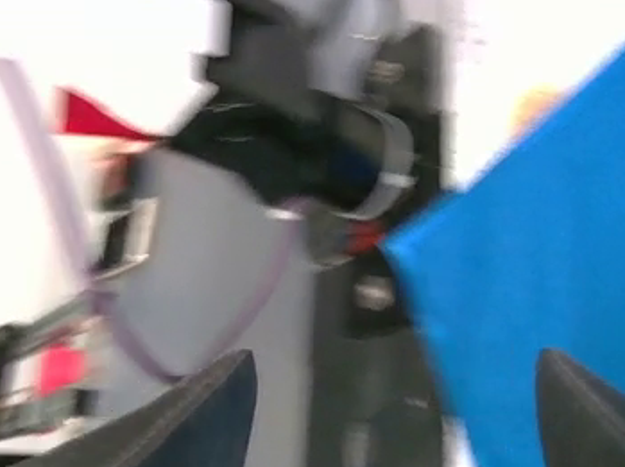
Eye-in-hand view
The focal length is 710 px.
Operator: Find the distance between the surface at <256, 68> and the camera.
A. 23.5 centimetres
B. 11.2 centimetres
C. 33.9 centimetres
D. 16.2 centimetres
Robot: C.
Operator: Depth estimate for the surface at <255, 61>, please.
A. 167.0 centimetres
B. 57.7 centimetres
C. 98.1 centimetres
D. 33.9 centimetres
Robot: D.
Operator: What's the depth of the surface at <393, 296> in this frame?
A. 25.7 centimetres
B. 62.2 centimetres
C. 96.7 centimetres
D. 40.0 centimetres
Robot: D.
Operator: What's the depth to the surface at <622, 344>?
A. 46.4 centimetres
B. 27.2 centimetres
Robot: B.
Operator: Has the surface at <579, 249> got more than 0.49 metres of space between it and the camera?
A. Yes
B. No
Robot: B.
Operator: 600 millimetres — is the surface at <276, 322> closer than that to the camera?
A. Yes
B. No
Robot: A.
